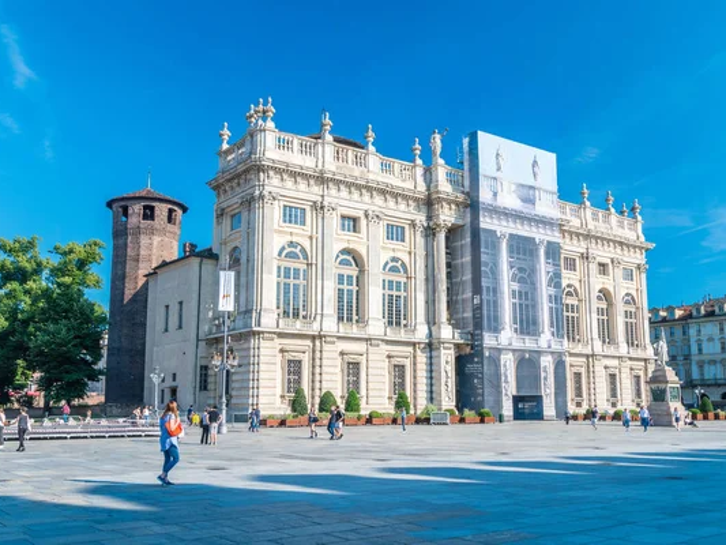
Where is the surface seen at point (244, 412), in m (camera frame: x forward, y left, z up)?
(45.24, 7.08, -8.34)

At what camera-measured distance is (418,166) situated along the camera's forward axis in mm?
55244

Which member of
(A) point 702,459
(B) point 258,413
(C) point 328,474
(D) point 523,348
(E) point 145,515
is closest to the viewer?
(E) point 145,515

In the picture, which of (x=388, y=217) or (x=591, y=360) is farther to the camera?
(x=591, y=360)

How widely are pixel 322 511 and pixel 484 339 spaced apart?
43422 mm

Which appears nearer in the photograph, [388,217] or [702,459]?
[702,459]

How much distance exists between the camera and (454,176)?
5738 cm

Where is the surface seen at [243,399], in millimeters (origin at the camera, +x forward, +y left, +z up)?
(45677, 7230, -7684)

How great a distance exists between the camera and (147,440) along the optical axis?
31.0 metres

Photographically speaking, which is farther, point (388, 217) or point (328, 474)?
point (388, 217)

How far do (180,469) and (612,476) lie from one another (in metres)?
10.2

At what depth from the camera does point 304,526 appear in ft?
34.5

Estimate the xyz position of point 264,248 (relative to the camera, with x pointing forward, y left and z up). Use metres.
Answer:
(46.91, 6.08, 1.48)

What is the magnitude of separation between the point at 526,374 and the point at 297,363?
760 inches

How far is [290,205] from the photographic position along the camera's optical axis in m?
49.0

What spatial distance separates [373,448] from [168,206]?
44.2 metres

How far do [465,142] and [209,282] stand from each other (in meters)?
22.3

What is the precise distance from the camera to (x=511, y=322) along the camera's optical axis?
187 feet

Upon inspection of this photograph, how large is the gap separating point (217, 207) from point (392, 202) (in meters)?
12.3

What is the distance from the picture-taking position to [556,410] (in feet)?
192

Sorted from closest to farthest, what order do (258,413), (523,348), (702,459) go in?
(702,459), (258,413), (523,348)

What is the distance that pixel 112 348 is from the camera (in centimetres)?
6347

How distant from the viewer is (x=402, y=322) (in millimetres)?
52738
